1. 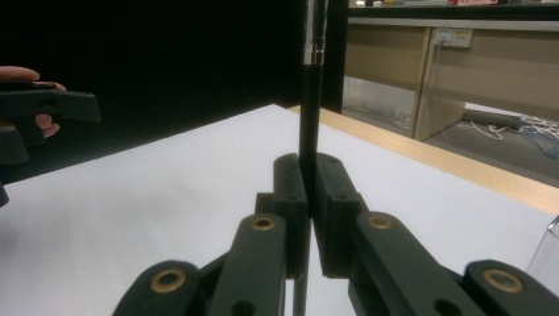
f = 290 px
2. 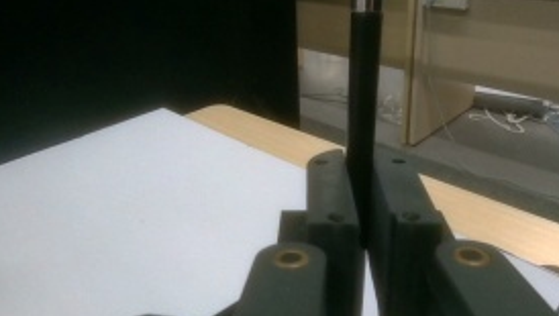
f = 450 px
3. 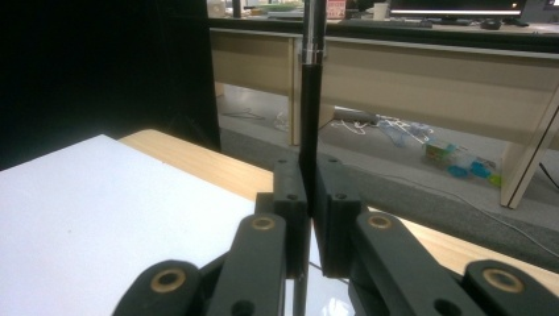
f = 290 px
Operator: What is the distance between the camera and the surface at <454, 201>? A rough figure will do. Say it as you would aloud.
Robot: One hundred thirty-nine centimetres
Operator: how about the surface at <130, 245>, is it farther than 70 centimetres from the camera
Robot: No
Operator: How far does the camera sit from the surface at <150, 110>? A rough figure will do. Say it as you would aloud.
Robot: One hundred fifteen centimetres
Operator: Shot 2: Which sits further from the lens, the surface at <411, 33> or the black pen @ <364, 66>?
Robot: The surface at <411, 33>
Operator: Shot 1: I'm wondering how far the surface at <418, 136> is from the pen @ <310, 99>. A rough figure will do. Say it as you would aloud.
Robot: One hundred eighty-nine centimetres
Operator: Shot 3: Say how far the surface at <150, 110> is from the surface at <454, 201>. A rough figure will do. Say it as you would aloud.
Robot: One hundred forty-five centimetres
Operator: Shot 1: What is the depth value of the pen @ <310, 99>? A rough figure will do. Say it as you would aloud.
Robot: Nine centimetres
